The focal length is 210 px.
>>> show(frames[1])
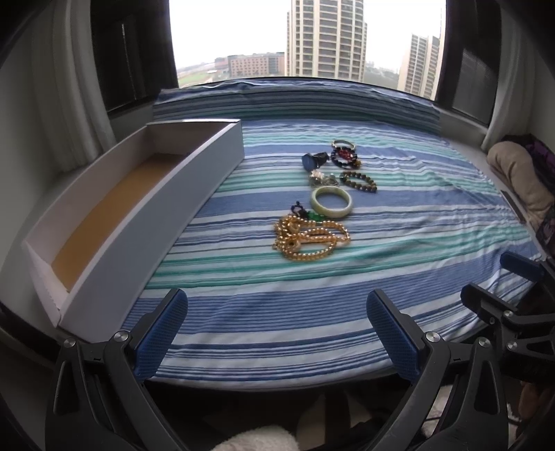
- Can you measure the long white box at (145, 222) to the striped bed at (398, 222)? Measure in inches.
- approx. 16.2 inches
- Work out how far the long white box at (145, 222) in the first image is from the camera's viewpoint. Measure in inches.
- approx. 9.9 inches
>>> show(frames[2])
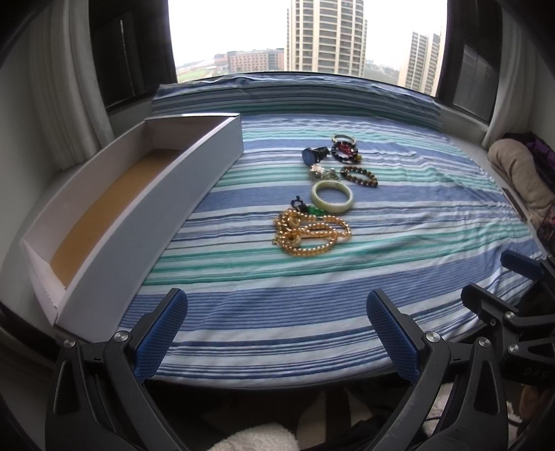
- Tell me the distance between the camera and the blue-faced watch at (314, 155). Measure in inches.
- approx. 16.4 inches
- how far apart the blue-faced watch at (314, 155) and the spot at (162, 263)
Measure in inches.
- approx. 13.7 inches
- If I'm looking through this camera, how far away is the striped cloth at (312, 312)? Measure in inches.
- approx. 9.5 inches
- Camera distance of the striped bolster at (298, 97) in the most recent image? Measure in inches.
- approx. 25.3 inches
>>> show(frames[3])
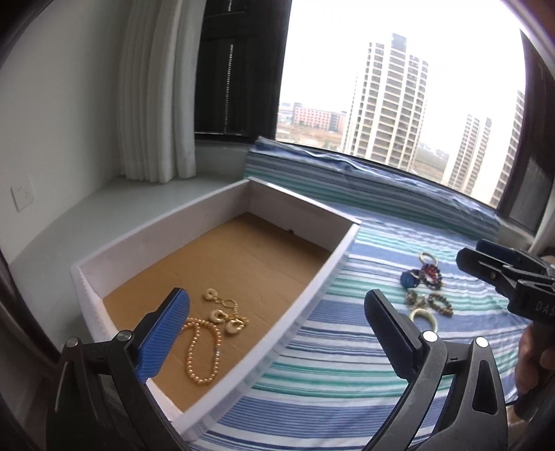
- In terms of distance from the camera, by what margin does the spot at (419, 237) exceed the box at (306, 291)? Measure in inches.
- approx. 12.9 inches
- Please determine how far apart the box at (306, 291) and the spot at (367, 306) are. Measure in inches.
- approx. 6.7 inches
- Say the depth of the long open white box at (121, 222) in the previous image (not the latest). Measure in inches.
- approx. 8.3 inches
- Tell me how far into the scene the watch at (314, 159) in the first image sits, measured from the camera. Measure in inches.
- approx. 16.8 inches
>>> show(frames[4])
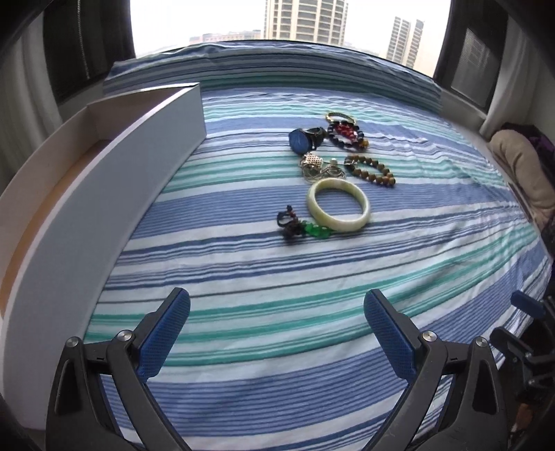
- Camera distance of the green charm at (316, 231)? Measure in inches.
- approx. 8.8 inches
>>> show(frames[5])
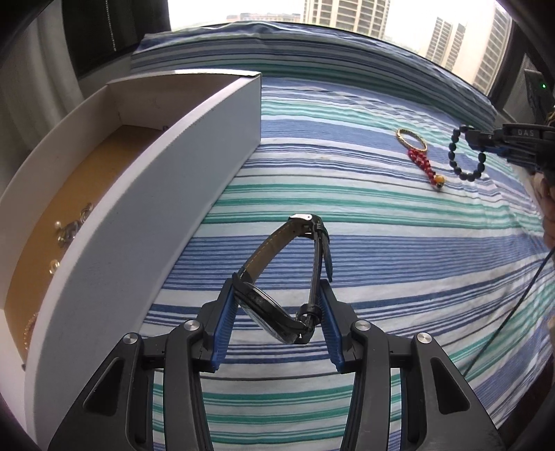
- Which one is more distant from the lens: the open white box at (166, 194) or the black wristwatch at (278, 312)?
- the open white box
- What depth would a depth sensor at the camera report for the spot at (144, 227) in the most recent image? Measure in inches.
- approx. 5.0 inches
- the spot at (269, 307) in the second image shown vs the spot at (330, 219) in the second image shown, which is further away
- the spot at (330, 219) in the second image shown
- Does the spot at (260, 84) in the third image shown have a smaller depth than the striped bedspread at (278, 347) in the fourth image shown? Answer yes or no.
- no
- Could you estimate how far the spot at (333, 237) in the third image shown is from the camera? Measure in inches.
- approx. 18.7 inches
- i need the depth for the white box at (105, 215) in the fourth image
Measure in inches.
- approx. 6.3 inches
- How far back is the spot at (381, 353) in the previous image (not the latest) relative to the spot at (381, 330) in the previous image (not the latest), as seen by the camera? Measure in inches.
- approx. 2.5 inches
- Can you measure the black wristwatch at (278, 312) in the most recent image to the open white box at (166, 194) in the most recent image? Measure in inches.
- approx. 4.4 inches
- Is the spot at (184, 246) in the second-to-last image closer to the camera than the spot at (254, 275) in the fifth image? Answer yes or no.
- no
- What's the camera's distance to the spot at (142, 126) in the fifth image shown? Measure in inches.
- approx. 11.5 inches
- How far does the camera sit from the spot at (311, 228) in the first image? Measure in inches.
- approx. 13.4 inches
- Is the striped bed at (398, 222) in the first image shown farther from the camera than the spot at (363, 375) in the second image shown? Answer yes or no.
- yes
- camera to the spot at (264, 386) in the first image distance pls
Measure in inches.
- approx. 7.5 inches
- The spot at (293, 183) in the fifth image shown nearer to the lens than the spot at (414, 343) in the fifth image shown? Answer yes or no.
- no
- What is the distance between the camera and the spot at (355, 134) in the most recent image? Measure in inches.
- approx. 11.7 inches
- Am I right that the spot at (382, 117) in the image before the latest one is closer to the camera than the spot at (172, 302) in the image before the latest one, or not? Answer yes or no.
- no
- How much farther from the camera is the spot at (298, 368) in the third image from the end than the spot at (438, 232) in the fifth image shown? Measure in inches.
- 2.2 inches
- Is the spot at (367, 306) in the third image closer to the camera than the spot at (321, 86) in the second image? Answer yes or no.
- yes
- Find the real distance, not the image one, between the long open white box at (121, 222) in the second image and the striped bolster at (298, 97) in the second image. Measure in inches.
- approx. 26.8 inches
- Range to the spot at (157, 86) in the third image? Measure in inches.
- approx. 20.7 inches
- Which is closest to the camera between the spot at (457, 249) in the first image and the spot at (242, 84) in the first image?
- the spot at (457, 249) in the first image
